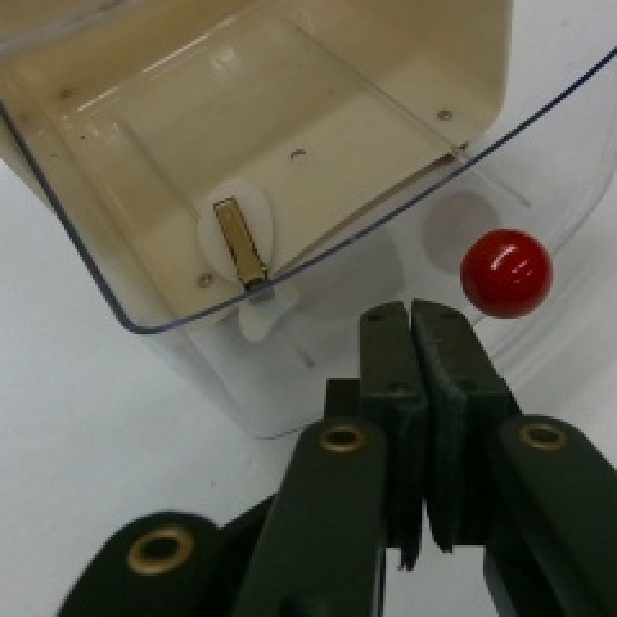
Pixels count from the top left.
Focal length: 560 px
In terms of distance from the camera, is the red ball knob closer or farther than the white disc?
Closer

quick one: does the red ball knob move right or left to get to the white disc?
Left

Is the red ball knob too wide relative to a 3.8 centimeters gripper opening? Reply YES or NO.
NO

